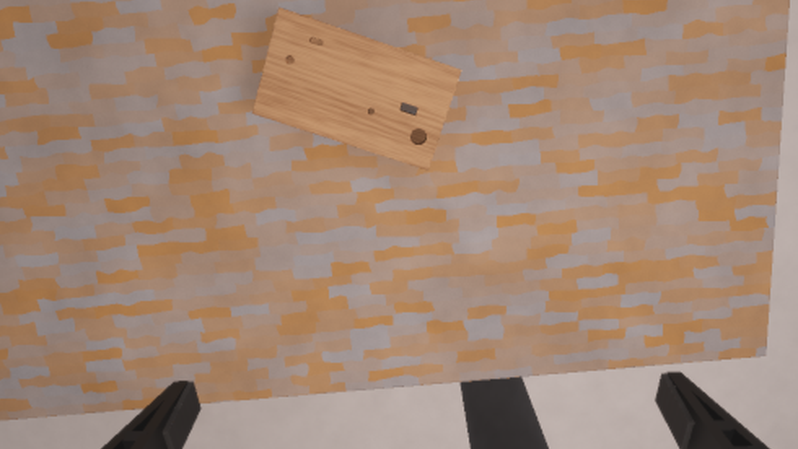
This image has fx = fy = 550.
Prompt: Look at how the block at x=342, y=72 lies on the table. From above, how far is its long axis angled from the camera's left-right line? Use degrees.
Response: roughly 18°

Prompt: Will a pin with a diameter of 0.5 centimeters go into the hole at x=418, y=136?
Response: yes

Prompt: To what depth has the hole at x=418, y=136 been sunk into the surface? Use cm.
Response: roughly 1.7 centimeters

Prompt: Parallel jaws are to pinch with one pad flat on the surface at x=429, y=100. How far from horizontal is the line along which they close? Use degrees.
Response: roughly 90°

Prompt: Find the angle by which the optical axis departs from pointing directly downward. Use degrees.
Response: roughly 13°

